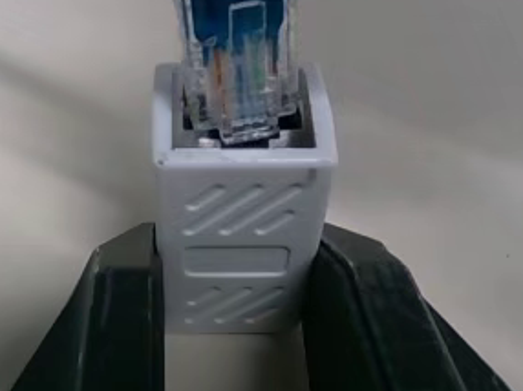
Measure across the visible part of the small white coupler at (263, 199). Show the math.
Real size ≈ 1.9 cm
Endpoints: (160, 199), (328, 199)
Size in the image = 328 − 160 = 168 px
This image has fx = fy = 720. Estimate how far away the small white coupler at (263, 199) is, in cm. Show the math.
Depth = focal length × real size ÷ size in the image = 720 × 1.9 ÷ 168 = 8.1 cm
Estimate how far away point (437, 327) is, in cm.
7.1
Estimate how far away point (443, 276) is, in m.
0.105
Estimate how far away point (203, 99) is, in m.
0.080
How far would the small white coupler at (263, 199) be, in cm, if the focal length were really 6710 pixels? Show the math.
Depth = focal length × real size ÷ size in the image = 6710 × 1.9 ÷ 168 = 75.9 cm
